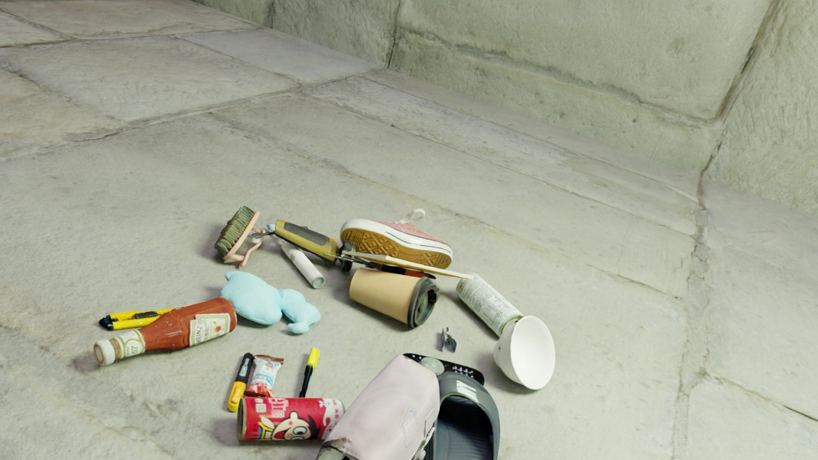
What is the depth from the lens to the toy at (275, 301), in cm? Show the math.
Opposite edges: (223, 286), (318, 321)
True span parallel to the image plane ~ 16.4 cm
Span in pixels = sqrt((318 - 223)**2 + (321 - 286)**2) = 101 px
Focal length ~ 670 px
Depth = focal length * true span / span in pixels = 670 * 16.4 / 101 = 108.8 cm
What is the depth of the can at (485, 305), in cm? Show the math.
Opposite edges: (461, 279), (508, 325)
True span parallel to the image plane ~ 12.1 cm
Span in pixels = sqrt((508 - 461)**2 + (325 - 279)**2) = 66 px
Depth = focal length * true span / span in pixels = 670 * 12.1 / 66 = 122.8 cm
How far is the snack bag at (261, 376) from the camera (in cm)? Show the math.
Opposite edges: (269, 355), (258, 397)
True span parallel to the image plane ~ 6.0 cm
Span in pixels = sqrt((269 - 258)**2 + (397 - 355)**2) = 43 px
Depth = focal length * true span / span in pixels = 670 * 6.0 / 43 = 93.5 cm
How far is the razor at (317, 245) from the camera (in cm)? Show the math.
Opposite edges: (275, 223), (351, 262)
True span parallel to the image plane ~ 16.3 cm
Span in pixels = sqrt((351 - 275)**2 + (262 - 223)**2) = 85 px
Depth = focal length * true span / span in pixels = 670 * 16.3 / 85 = 128.5 cm
